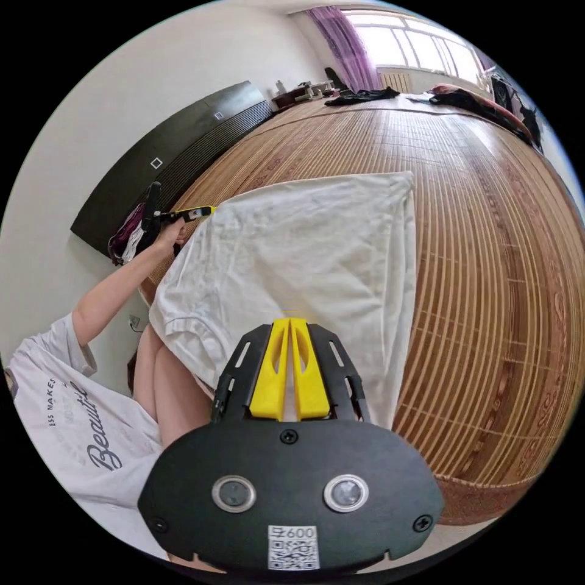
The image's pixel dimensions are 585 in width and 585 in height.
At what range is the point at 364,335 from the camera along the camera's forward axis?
0.19 m

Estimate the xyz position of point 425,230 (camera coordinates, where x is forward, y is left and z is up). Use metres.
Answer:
(0.212, -0.213, 0.113)

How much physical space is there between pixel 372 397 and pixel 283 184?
49.9cm

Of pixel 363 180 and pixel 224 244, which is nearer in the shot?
pixel 363 180

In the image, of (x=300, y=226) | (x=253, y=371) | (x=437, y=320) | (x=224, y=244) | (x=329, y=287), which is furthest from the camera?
(x=224, y=244)

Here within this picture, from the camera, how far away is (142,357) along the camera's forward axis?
0.44m

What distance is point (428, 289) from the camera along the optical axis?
0.602 ft

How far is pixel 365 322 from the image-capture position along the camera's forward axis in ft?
0.66

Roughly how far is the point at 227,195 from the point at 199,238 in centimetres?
22.9

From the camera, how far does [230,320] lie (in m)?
0.30

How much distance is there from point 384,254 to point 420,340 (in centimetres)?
12.8

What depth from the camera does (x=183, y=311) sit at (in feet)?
1.22

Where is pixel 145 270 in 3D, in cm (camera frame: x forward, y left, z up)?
(43.1, 47.4, 10.0)

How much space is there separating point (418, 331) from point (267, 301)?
0.735ft

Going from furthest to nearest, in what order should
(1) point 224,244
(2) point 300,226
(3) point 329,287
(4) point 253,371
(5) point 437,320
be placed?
(1) point 224,244 → (2) point 300,226 → (3) point 329,287 → (5) point 437,320 → (4) point 253,371

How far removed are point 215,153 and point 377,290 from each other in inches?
80.93

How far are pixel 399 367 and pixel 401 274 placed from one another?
119mm

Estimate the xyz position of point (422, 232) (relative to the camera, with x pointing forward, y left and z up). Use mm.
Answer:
(214, -206, 108)

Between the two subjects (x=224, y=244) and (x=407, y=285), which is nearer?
(x=407, y=285)

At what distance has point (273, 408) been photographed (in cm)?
5.9

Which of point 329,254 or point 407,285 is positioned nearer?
point 407,285

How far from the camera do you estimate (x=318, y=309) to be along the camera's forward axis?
238 millimetres

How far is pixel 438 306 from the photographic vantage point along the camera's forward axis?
0.560 feet
